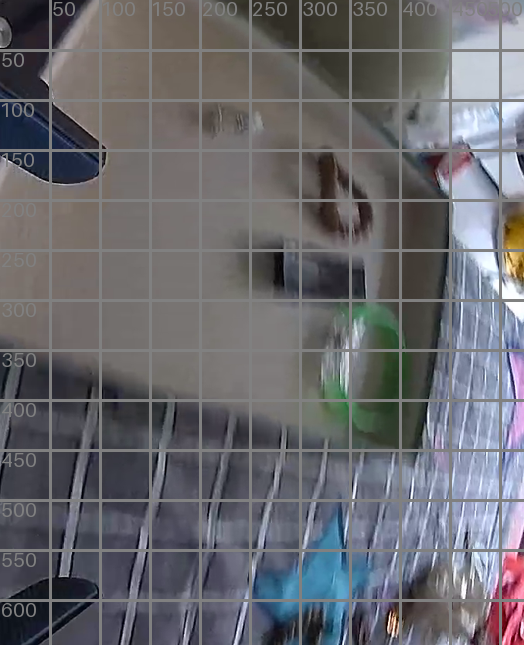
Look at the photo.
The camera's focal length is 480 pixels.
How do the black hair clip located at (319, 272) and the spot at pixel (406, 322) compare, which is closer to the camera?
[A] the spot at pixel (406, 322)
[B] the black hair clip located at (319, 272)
B
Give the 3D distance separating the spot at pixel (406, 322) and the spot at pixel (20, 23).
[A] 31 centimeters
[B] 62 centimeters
A
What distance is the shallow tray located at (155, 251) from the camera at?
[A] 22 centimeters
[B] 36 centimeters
A
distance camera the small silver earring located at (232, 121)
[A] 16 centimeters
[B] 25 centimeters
B
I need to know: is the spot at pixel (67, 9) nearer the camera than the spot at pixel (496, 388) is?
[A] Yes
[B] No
A
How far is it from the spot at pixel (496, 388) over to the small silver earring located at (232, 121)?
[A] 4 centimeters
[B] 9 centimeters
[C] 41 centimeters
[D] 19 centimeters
C
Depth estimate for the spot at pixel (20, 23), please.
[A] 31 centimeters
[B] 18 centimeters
B
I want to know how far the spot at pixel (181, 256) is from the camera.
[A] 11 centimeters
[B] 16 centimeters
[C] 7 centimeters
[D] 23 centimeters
D
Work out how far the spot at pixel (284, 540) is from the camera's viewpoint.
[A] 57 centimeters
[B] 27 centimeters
B
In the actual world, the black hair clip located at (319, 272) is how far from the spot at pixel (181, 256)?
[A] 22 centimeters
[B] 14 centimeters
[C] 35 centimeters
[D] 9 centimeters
D
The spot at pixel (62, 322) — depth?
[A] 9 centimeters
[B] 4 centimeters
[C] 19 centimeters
C
